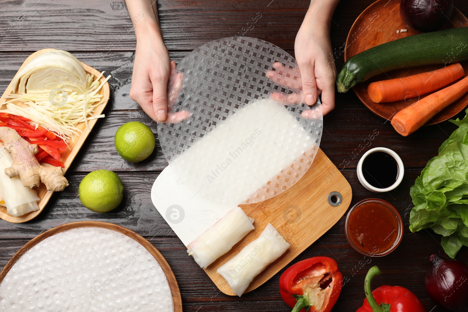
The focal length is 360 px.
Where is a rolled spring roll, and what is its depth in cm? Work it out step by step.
Location: (254, 259)
Edge pixels: (228, 283), (280, 235)
Apparent size = √((280 − 228)² + (283 − 235)²) = 71 px
True size ≈ 9.0 cm
Depth = focal length × true size / apparent size = 360 × 9.0 / 71 = 45.6 cm
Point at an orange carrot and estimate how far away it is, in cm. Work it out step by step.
Location: (413, 84)
Edge pixels: (369, 95), (464, 71)
Apparent size = √((464 − 369)² + (95 − 71)²) = 98 px
True size ≈ 13.4 cm
Depth = focal length × true size / apparent size = 360 × 13.4 / 98 = 49.2 cm
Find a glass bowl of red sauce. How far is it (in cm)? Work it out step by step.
Location: (373, 227)
Edge pixels: (350, 209), (397, 246)
Apparent size = √((397 − 350)² + (246 − 209)²) = 60 px
True size ≈ 7.7 cm
Depth = focal length × true size / apparent size = 360 × 7.7 / 60 = 46.2 cm
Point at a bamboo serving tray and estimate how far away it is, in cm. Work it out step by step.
Location: (293, 217)
Edge pixels: (217, 286), (341, 174)
Apparent size = √((341 − 217)² + (286 − 174)²) = 167 px
True size ≈ 22.3 cm
Depth = focal length × true size / apparent size = 360 × 22.3 / 167 = 48.1 cm
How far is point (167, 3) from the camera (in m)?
0.53
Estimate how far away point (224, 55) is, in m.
0.47
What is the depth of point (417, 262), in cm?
49.6
